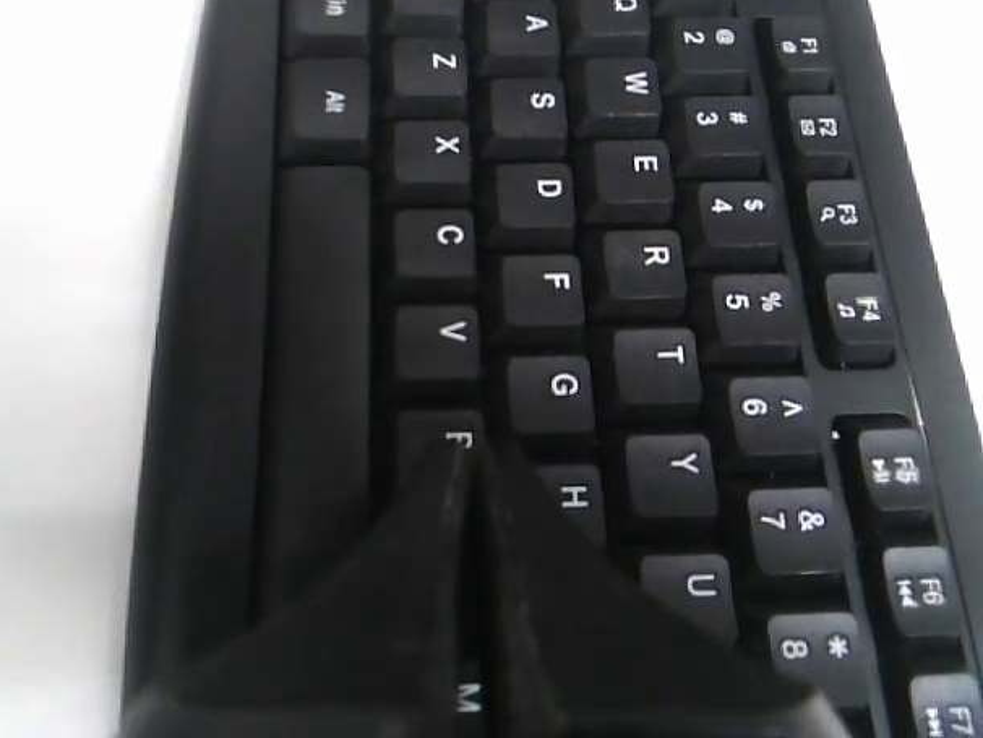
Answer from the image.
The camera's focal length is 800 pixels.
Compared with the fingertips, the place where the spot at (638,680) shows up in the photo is lower.
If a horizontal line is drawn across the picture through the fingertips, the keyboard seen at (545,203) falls above it.
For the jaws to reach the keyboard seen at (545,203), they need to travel 14 millimetres right, 41 millimetres up and 46 millimetres forward.
